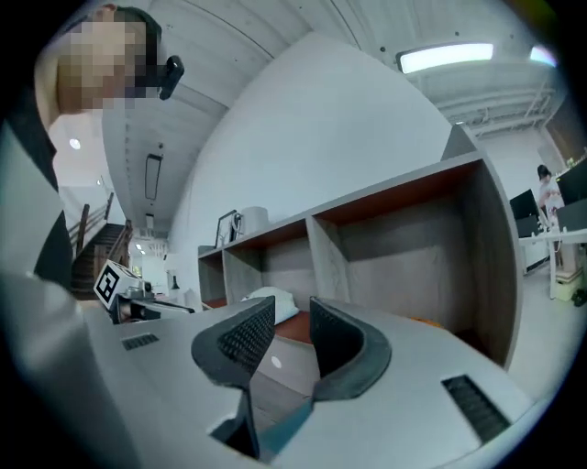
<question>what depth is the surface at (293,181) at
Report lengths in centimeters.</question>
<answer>Estimated at 42 cm.</answer>
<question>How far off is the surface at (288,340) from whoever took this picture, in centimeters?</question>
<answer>Looks like 21 cm.</answer>
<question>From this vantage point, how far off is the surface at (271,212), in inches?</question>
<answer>18 in.</answer>
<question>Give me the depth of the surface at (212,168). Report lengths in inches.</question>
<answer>Estimated at 39 in.</answer>
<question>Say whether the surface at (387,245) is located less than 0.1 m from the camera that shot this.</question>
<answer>no</answer>
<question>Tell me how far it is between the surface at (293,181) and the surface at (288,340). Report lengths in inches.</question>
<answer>Looks like 16 in.</answer>
